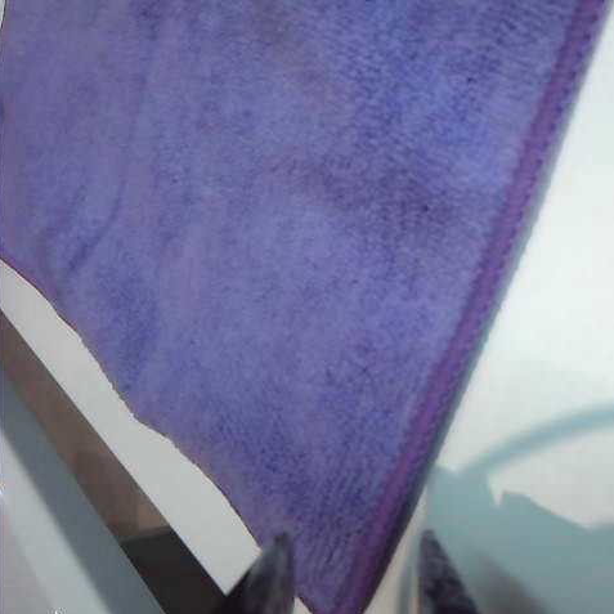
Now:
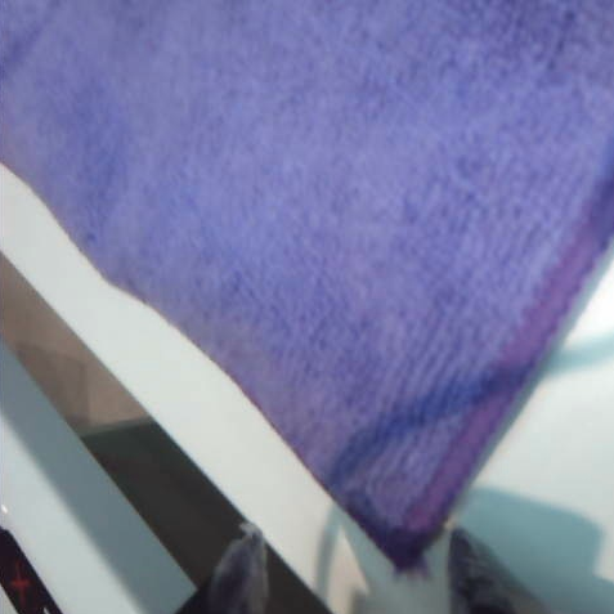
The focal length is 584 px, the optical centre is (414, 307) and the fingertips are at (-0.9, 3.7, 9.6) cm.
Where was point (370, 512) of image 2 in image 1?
[313, 597]
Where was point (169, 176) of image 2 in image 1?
[184, 343]
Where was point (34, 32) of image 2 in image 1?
[96, 238]
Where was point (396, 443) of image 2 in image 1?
[324, 543]
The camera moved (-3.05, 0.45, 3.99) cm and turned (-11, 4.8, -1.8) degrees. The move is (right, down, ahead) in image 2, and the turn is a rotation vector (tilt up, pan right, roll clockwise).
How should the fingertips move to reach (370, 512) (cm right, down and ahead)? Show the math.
Same point in image 1: (313, 597)
Lens distortion: small
With the camera's turn undone = (313, 597) rotated by (11, -4.8, 1.8) degrees = (264, 468)
Disparity in x = 264 - 370 = -106 px
Pixels from centre = 264 - 414 = -150 px
Depth = (focal length * move right - pixels from centre * move ahead) / disparity = (584 * (-3.05) - (-150) * 3.99) / (-106) = (-1781.2 - (-598.5)) / (-106) = -1182.7 / (-106) = 11.2 cm
Right of the camera = (x - centre x) * depth / focal length = (370 - 414) * 11.2 / 584 = -0.8 cm
Down from the camera = (y - centre y) * depth / focal length = (512 - 307) * 11.2 / 584 = 3.9 cm
Offset = (right, down, depth) - fingertips = (-0.8, 3.9, 11.2) - (-0.9, 3.7, 9.6) = (0.1, 0.2, 1.6) cm
Between the fingers? maybe
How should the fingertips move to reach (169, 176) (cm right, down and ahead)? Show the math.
Same point in image 1: (184, 343)
Lens distortion: small
With the camera's turn undone = (184, 343) rotated by (11, -4.8, 1.8) degrees = (124, 221)
Disparity in x = 124 - 169 = -45 px
Pixels from centre = 124 - 414 = -290 px
Depth = (focal length * move right - pixels from centre * move ahead) / disparity = (584 * (-3.05) - (-290) * 3.99) / (-45) = (-1781.2 - (-1157.1)) / (-45) = -624.1 / (-45) = 13.9 cm
Right of the camera = (x - centre x) * depth / focal length = (169 - 414) * 13.9 / 584 = -5.8 cm
Down from the camera = (y - centre y) * depth / focal length = (176 - 307) * 13.9 / 584 = -3.1 cm
Offset = (right, down, depth) - fingertips = (-5.8, -3.1, 13.9) - (-0.9, 3.7, 9.6) = (-4.9, -6.8, 4.3) cm
Between the fingers? no
